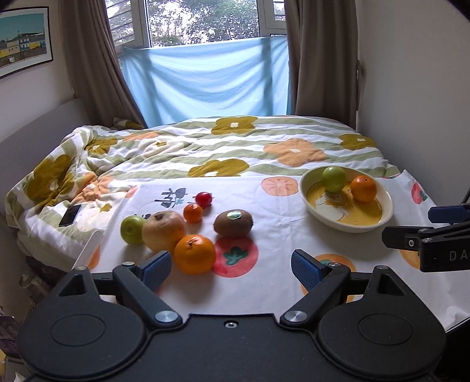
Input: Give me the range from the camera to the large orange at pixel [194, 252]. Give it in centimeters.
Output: 28.5 cm.
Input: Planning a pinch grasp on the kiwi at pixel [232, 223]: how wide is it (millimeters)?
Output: 43 mm.
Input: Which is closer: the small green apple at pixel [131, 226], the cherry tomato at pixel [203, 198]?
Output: The small green apple.
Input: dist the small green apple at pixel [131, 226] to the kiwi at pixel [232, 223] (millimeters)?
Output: 167 mm.
